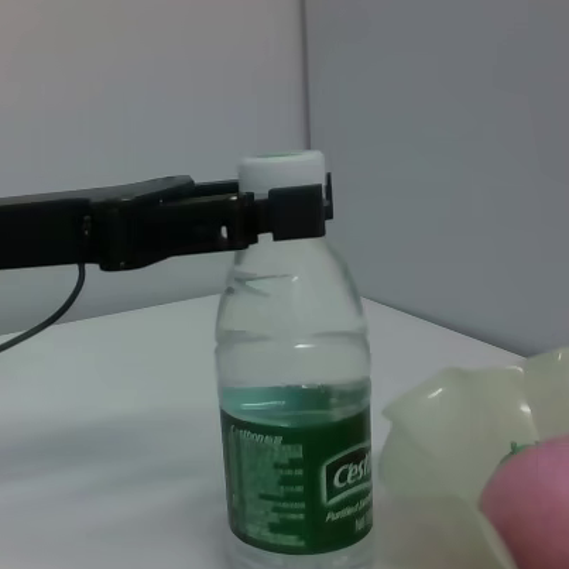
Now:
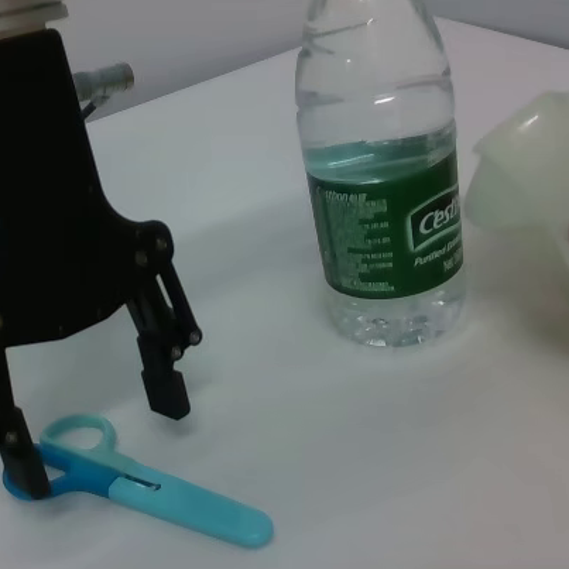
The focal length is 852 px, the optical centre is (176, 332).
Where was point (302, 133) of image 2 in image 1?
[220, 369]
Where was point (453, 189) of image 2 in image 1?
[367, 445]
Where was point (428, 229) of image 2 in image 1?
[342, 483]
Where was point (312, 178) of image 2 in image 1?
[226, 415]
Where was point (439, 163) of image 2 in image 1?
[354, 416]
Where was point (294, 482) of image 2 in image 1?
out of view
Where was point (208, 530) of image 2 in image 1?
out of view
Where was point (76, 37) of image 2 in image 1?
out of view
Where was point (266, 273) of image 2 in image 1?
[165, 514]
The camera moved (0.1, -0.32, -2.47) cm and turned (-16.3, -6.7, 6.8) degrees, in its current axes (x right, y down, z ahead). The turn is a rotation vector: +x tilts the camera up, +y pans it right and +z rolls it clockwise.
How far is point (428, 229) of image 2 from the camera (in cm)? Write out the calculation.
Same point in image 1: (342, 483)
Lens distortion: small
Without the rotation = (342, 483) rotated by (16.3, 6.7, -6.8) degrees = (450, 213)
Shift in x = 450 - 428 = 22 px
Pixels from centre = 450 - 176 = 274 px
Depth = (focal length × move right - pixels from centre × move ahead) / shift = (852 × 0.1 - 274 × (-2.47)) / 22 = (85.2 - (-676.78)) / 22 = 761.98 / 22 = 34.6 cm
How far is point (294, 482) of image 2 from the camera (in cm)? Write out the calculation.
Same point in image 1: out of view, so can't triangulate
Depth ≈ 32.1 cm
